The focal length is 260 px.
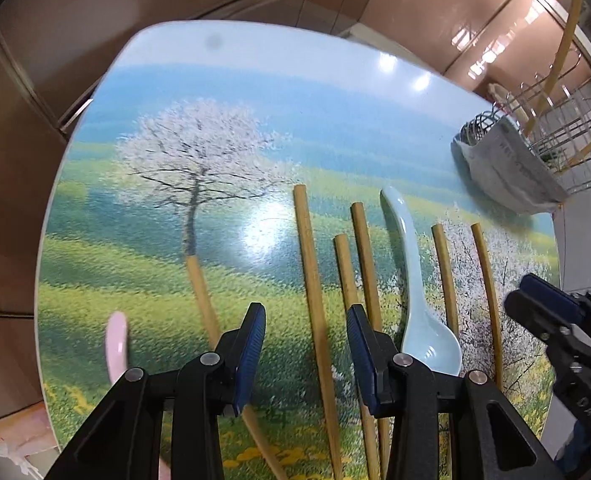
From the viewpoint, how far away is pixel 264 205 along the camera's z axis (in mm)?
163

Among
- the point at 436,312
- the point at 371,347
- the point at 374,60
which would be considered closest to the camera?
the point at 371,347

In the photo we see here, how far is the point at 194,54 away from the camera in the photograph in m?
0.181

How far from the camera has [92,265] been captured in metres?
0.131

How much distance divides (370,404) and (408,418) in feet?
0.053

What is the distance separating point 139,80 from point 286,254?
0.652ft

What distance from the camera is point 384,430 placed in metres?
0.142

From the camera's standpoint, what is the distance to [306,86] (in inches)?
7.66

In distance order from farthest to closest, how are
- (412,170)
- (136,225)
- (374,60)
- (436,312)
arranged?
1. (374,60)
2. (412,170)
3. (436,312)
4. (136,225)

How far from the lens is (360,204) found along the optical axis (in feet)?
0.559

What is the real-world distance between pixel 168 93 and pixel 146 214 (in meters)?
0.105

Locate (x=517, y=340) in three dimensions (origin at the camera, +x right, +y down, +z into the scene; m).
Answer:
(0.237, 0.108, 0.185)

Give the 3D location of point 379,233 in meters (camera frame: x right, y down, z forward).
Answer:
(0.059, -0.005, 0.176)

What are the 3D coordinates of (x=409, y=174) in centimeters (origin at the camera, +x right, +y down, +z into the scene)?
(9.4, -5.4, 19.5)

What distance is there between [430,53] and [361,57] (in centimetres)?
98.1

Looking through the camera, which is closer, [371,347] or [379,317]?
[371,347]

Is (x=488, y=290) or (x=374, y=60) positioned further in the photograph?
(x=374, y=60)

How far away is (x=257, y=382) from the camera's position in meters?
0.137

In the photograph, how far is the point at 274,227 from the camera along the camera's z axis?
6.36 inches

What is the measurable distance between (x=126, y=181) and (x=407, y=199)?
0.208m

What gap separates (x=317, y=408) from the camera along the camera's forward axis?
14.0 cm

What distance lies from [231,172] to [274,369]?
0.416 ft

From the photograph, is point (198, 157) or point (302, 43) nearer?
point (198, 157)
